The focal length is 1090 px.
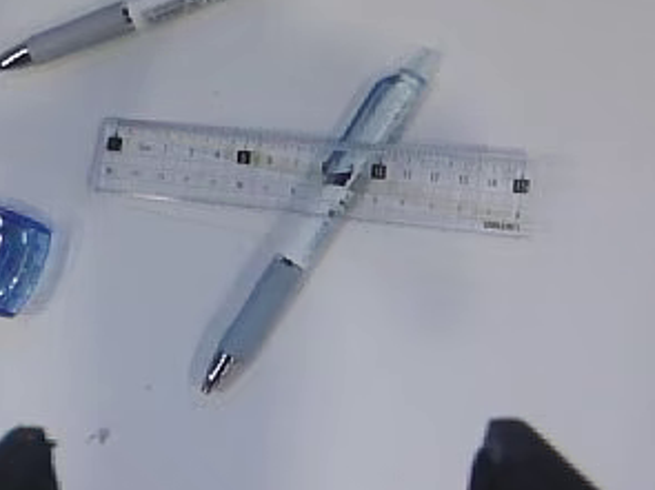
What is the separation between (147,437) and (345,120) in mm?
136

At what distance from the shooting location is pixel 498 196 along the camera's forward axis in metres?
0.396

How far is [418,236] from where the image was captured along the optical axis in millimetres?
397

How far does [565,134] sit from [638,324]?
73mm

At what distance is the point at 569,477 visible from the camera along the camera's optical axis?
0.105 meters

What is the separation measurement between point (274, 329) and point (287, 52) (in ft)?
0.342

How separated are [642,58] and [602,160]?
0.041 metres

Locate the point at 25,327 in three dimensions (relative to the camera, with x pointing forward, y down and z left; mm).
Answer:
(394, 30, 110)

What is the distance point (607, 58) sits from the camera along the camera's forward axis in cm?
40.7

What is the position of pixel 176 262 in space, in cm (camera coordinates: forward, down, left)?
(39.6, 0.7, 5.5)

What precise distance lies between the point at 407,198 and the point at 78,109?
0.127 meters

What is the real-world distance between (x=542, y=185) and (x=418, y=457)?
10.8cm

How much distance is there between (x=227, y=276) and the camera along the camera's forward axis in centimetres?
39.6

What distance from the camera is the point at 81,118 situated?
0.403 meters

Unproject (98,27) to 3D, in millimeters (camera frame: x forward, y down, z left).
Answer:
(399, -81, 85)

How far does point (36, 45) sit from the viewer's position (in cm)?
39.8

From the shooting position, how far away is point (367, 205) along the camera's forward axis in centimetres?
39.2

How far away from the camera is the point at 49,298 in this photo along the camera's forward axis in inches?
15.54
